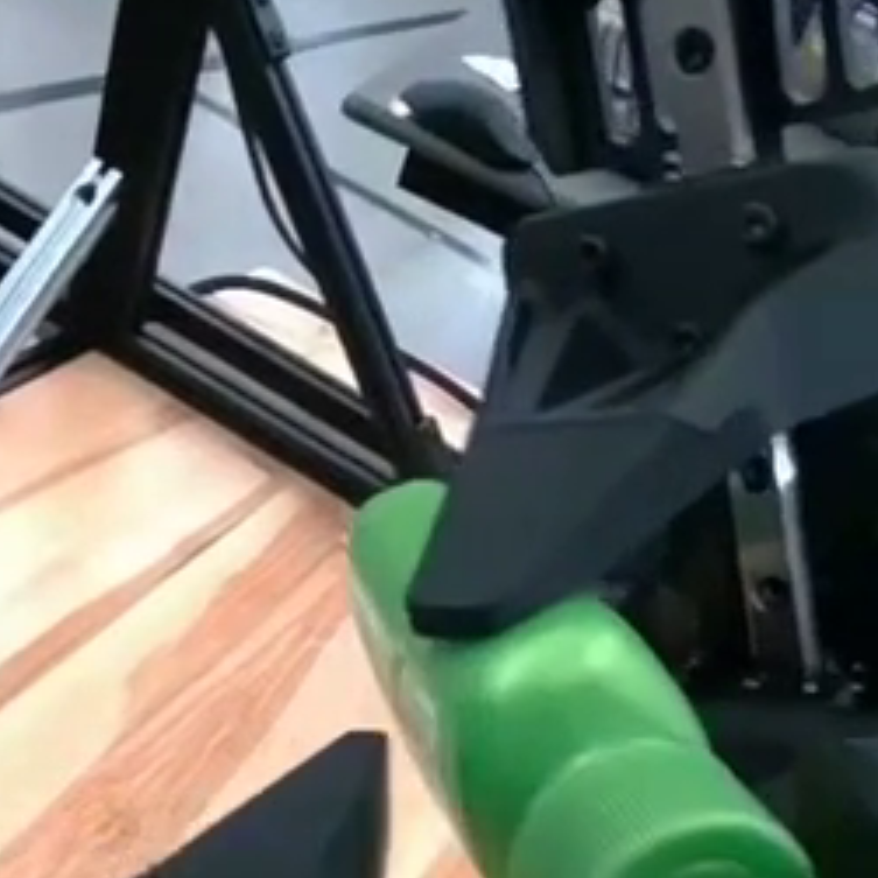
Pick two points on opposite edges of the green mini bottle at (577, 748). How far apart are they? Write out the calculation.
Real size: about 2.5 cm
Endpoints: (463, 832), (672, 679)
Size in the image = sqrt((672 - 463)^2 + (832 - 679)^2) = 259 px
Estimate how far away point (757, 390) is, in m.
0.14
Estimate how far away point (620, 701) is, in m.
0.11
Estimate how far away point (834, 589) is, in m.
0.19
